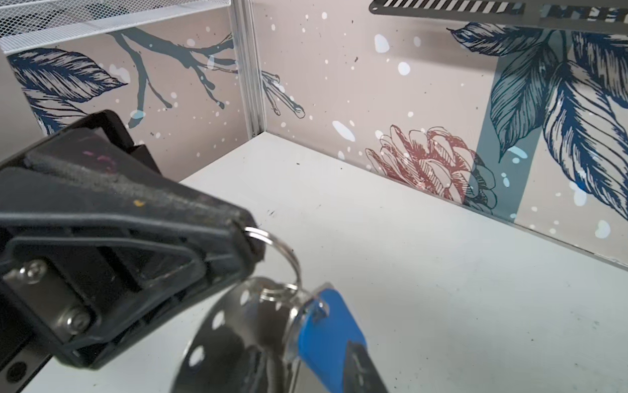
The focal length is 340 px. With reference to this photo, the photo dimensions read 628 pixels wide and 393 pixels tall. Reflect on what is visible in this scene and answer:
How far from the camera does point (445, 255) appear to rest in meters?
0.546

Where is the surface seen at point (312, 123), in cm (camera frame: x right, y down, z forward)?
(-0.4, -16.9, 81.4)

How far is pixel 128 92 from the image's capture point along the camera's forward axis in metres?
0.649

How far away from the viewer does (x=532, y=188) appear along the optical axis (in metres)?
0.580

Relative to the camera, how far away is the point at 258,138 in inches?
33.83

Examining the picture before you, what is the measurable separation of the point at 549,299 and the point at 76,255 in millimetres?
555

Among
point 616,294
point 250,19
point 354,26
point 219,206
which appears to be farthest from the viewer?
point 250,19

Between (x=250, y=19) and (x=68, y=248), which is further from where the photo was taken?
(x=250, y=19)

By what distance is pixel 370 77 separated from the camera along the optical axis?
66.6cm

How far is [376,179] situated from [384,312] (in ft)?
0.957

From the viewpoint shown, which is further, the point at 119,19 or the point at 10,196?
the point at 119,19

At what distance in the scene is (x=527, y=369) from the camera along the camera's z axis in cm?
41.4

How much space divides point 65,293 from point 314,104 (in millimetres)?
720

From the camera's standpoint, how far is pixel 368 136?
0.733 meters

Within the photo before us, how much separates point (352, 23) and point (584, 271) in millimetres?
532

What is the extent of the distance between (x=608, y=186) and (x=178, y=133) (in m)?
0.795

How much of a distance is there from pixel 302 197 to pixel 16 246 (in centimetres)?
58.3

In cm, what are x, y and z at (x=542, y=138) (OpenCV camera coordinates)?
(35.8, -8.7, 53.7)

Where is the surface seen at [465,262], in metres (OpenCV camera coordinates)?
(0.230, 0.092, 0.533)

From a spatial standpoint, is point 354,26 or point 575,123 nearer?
point 575,123

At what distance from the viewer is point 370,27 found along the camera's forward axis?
2.026 ft

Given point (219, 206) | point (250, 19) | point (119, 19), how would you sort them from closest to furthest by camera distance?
point (219, 206)
point (119, 19)
point (250, 19)

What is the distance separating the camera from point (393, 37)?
1.970 ft
